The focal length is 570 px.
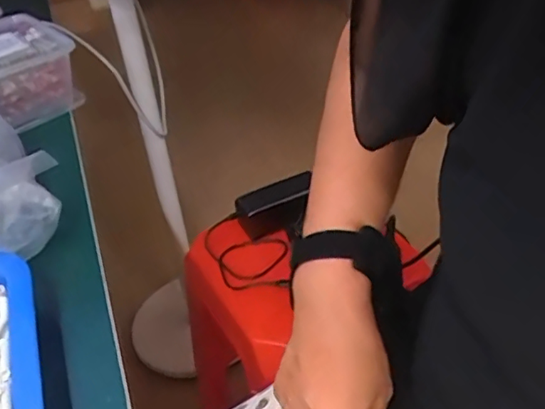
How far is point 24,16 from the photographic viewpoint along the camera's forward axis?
2.041 ft

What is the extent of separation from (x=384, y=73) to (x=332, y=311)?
16.8cm

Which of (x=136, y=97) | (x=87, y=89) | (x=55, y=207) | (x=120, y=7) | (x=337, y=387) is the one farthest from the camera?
(x=87, y=89)

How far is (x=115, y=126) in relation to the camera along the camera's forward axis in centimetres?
134.7

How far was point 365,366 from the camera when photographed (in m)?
0.388

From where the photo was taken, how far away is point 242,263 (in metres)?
0.779

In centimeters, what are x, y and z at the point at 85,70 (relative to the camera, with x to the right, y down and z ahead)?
(-35.6, -25.4, 108.1)

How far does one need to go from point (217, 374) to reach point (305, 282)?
2.480 feet

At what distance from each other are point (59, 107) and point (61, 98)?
0.011 meters

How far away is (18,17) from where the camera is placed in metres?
0.622

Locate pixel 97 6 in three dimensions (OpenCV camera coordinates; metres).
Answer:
(-0.591, -0.666, 1.918)

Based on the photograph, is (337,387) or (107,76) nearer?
(337,387)

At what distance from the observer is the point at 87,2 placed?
1.809 m

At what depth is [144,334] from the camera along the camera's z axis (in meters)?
1.243

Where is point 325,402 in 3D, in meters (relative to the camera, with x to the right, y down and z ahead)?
(0.036, 0.135, 0.387)

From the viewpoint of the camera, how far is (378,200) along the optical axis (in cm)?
41.8

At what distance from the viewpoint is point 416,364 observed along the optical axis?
0.384 m

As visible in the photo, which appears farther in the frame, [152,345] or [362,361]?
[152,345]

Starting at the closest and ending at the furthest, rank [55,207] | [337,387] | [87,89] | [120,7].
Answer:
[337,387], [55,207], [120,7], [87,89]

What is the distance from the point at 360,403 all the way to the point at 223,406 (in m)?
0.803

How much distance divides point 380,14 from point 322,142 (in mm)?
141

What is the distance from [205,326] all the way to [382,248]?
69.5 cm

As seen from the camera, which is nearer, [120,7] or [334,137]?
[334,137]
